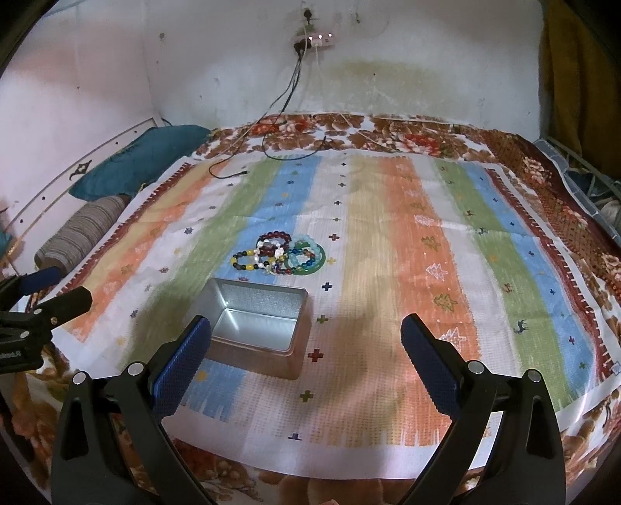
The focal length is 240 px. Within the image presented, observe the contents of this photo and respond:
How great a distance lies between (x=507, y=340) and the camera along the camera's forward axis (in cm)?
24.5

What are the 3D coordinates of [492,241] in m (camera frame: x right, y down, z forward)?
(0.393, -0.027, 0.404)

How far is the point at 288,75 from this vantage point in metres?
0.858

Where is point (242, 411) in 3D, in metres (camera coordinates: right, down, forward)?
(-0.077, 0.180, 0.223)

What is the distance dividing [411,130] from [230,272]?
86.9 centimetres

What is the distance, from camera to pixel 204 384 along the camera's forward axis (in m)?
0.251

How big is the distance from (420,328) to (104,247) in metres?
0.778

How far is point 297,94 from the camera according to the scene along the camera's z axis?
0.914 metres

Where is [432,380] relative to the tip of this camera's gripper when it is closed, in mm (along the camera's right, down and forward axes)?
(47, 13, -55)

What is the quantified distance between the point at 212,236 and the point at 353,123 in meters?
0.762

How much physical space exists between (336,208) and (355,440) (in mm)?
440

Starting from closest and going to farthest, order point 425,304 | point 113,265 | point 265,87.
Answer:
point 425,304 < point 113,265 < point 265,87

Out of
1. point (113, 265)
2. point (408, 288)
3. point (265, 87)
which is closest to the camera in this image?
point (408, 288)

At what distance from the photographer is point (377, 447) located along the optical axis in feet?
0.593

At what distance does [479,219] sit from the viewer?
463 mm

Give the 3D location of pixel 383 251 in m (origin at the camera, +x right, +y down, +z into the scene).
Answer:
(0.131, -0.004, 0.410)

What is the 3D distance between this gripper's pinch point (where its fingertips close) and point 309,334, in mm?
193

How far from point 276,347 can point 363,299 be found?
142mm

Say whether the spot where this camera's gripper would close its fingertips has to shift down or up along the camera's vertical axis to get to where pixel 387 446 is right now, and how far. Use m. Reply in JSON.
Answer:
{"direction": "down", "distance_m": 0.165}

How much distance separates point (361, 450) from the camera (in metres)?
0.180

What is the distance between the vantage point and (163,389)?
0.198 feet

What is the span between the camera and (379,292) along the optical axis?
1.144ft

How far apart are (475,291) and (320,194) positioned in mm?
417

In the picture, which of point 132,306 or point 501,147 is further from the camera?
point 501,147

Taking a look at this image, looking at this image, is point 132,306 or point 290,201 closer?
point 132,306

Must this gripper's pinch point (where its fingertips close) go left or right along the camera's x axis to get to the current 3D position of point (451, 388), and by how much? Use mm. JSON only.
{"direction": "right", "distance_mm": 47}
